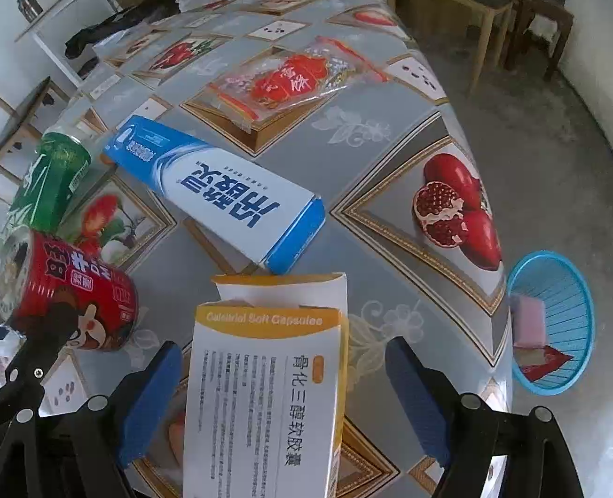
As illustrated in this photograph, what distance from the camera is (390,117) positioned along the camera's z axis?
19.6 cm

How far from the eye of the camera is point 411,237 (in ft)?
0.516

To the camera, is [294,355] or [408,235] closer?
[294,355]

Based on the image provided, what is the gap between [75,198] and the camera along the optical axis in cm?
23.1

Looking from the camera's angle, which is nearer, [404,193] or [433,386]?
[433,386]

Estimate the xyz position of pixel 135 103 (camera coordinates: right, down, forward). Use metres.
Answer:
(-0.207, -0.187, 0.281)

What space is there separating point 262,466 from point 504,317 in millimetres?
152

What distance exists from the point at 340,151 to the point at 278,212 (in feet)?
0.262

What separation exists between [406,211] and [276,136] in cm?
11.3

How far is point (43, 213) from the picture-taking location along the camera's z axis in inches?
6.98

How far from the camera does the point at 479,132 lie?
756 mm

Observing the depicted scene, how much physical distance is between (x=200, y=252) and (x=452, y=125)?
0.698ft

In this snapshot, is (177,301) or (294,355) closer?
(294,355)

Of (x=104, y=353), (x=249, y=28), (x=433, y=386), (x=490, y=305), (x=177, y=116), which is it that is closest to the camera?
(x=433, y=386)

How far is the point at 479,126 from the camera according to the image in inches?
30.11

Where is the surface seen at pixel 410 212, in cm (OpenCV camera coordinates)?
(6.2, -2.2, 16.3)

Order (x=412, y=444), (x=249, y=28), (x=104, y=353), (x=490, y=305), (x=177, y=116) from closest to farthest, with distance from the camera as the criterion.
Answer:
(x=412, y=444) → (x=490, y=305) → (x=104, y=353) → (x=177, y=116) → (x=249, y=28)

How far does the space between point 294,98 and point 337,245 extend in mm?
140

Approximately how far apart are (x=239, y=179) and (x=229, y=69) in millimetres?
203

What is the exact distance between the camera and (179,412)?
5.49 inches

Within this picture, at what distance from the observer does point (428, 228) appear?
0.515 feet

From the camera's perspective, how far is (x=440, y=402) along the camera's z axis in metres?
0.070

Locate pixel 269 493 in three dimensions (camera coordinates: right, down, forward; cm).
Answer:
(-1.3, 10.4, 9.0)
